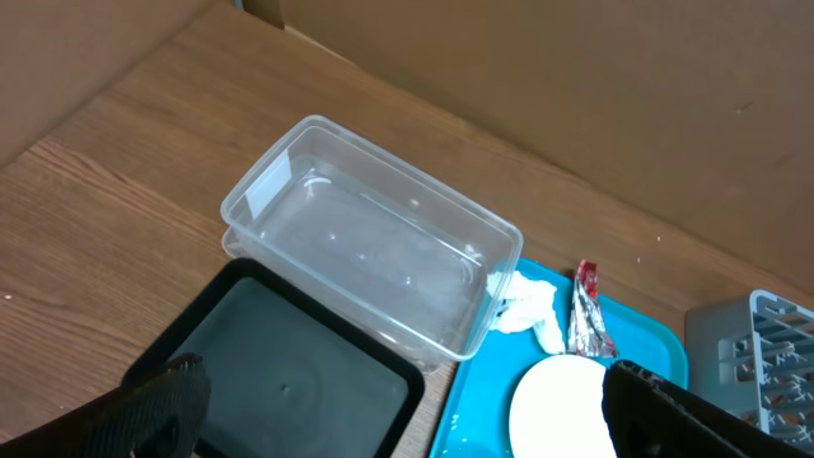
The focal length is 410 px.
my fingertips and the teal tray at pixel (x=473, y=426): how far apart?
The fingertips are 447 mm from the teal tray.
